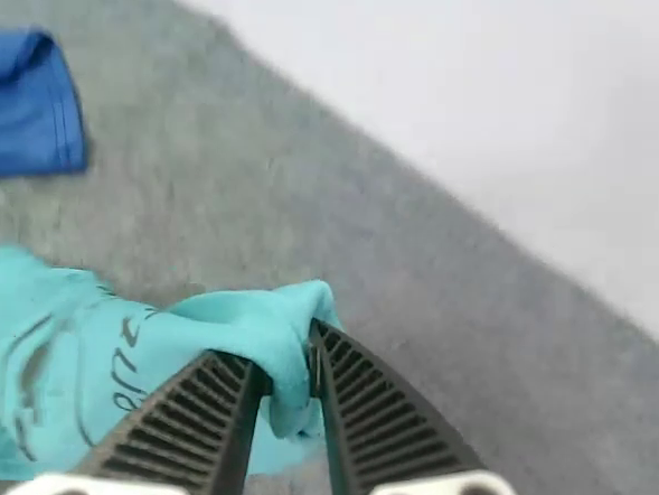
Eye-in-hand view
- point (373, 393) vs point (149, 155) nearer camera: point (373, 393)
- camera distance point (367, 360) minus point (170, 427): 2.4 cm
- point (387, 27) z-depth: 40.2 cm
- depth of point (227, 287): 37.3 cm
- point (92, 185) observed depth: 38.3 cm
